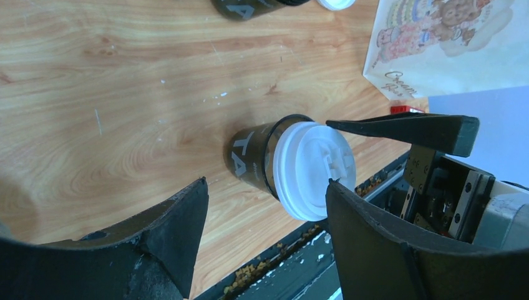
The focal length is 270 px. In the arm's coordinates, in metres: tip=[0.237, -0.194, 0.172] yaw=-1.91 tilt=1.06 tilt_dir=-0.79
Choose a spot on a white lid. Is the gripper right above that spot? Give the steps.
White lid: pixel (313, 153)
Going straight down, the gripper lands at: (168, 168)
Offset right in the picture ~ 0.079 m
Offset up in the picture ~ 0.017 m
Picture right, in the arm's axes = (cos(yaw), sin(yaw)) = (cos(-1.91), sin(-1.91)) = (-0.333, -0.943)
Picture up, in the arm's axes = (-sin(yaw), cos(yaw)) = (0.943, -0.333)
Move = offset right * picture right + offset up * picture up = 0.079 * (-0.333, -0.943) + 0.017 * (0.943, -0.333) = (-0.010, -0.080) m
New position = tip + move = (0.237, -0.194) + (-0.010, -0.080) = (0.227, -0.274) m
Length of the move = sqrt((-0.010)**2 + (-0.080)**2) = 0.081 m
Lined up (within 0.02 m)? 0.081 >= 0.02, so no
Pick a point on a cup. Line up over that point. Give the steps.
Cup: pixel (287, 154)
Going straight down, the gripper lands at: (168, 168)
Offset right in the picture ~ 0.055 m
Offset up in the picture ~ 0.016 m
Picture right, in the arm's axes = (cos(yaw), sin(yaw)) = (cos(-1.91), sin(-1.91)) = (-0.333, -0.943)
Picture up, in the arm's axes = (-sin(yaw), cos(yaw)) = (0.943, -0.333)
Move = offset right * picture right + offset up * picture up = 0.055 * (-0.333, -0.943) + 0.016 * (0.943, -0.333) = (-0.003, -0.057) m
New position = tip + move = (0.237, -0.194) + (-0.003, -0.057) = (0.234, -0.251) m
Length of the move = sqrt((-0.003)**2 + (-0.057)**2) = 0.057 m
Lined up already (within 0.02 m)? 0.057 >= 0.02, so no
